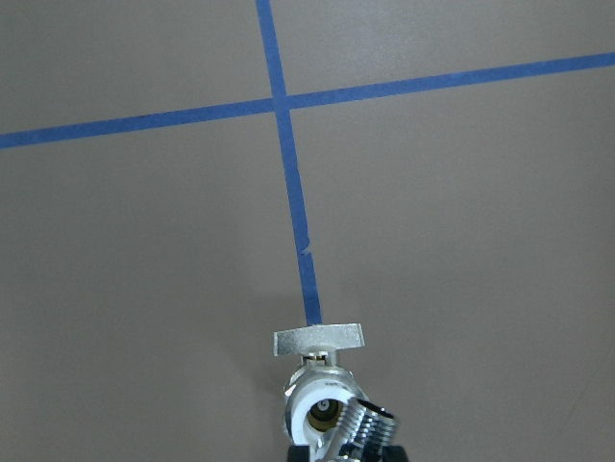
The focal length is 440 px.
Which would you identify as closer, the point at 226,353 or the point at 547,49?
the point at 226,353

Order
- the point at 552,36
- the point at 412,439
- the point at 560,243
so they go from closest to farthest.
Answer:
the point at 412,439, the point at 560,243, the point at 552,36

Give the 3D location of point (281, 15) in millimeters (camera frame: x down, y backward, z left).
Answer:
(-152, -316, 19)

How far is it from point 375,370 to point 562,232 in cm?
15.9

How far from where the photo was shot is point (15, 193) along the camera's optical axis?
0.291 meters

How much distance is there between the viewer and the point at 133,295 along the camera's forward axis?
28.6 cm

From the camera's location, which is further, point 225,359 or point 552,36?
point 552,36

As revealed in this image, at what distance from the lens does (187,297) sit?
0.942ft

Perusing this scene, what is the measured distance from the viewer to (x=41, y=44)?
1.000 ft

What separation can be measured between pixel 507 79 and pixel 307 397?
10.19 inches

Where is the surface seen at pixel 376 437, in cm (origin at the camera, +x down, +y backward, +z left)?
(7.1, -15.2, -2.3)

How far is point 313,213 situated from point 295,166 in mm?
35

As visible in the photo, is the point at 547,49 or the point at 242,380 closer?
the point at 242,380

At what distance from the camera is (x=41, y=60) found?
303mm

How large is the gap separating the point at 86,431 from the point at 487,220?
29.2 cm

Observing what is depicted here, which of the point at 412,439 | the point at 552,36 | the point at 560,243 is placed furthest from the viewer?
the point at 552,36

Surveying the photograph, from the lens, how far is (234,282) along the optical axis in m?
0.290

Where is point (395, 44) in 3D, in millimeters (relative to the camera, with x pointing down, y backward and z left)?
(-132, -317, -63)

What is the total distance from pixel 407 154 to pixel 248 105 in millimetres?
115

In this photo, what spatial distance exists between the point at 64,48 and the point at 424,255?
284mm

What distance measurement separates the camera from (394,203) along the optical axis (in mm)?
301

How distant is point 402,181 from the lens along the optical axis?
303mm

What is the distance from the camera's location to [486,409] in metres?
0.286
